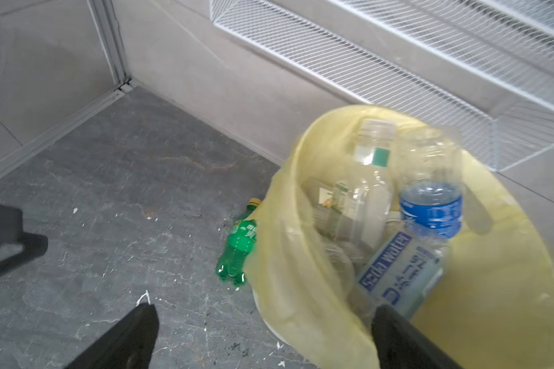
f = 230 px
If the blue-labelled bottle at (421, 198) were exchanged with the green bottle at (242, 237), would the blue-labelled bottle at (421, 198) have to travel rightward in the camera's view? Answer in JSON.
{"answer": "no"}
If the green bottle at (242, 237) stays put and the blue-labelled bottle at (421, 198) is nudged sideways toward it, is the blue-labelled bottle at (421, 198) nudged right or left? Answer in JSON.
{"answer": "left"}
